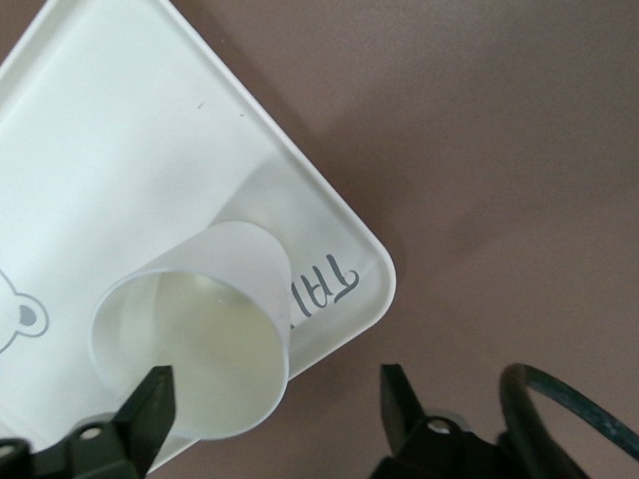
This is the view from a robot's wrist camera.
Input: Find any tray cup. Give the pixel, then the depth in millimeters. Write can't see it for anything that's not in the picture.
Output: x=202, y=321, 212 millimetres
